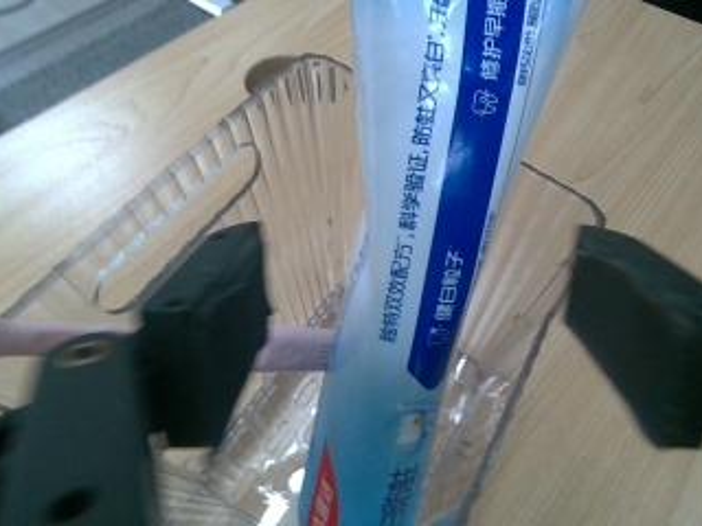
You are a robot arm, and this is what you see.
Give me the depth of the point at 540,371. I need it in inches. 7.8 inches
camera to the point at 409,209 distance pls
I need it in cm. 9.1 centimetres
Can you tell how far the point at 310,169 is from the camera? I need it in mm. 157 millimetres
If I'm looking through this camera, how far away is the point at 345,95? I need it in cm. 14.3 centimetres
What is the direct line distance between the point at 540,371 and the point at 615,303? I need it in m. 0.128 metres
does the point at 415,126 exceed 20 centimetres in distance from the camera No
